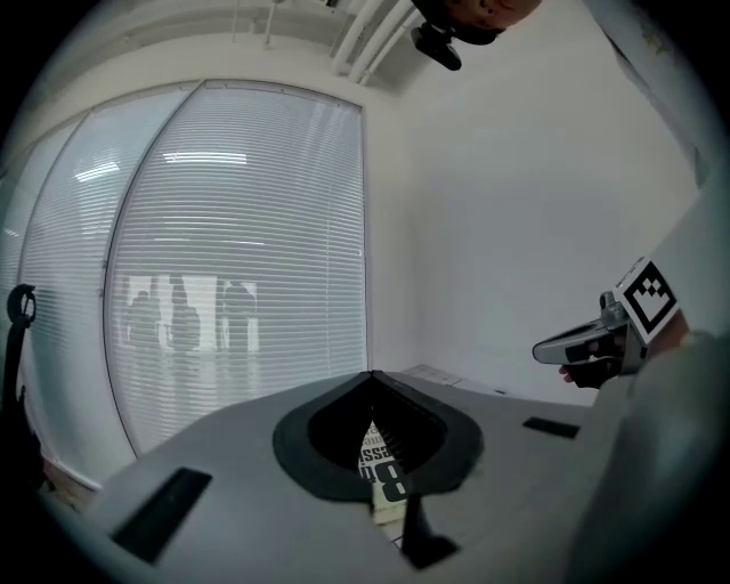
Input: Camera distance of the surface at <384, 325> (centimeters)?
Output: 71.7 cm
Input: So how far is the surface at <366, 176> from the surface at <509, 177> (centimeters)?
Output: 62.7 cm
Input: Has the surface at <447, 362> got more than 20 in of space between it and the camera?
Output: yep
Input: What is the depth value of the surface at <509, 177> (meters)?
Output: 0.439 m
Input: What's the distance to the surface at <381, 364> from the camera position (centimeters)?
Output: 68.8 cm
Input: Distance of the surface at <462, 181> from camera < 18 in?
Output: nope
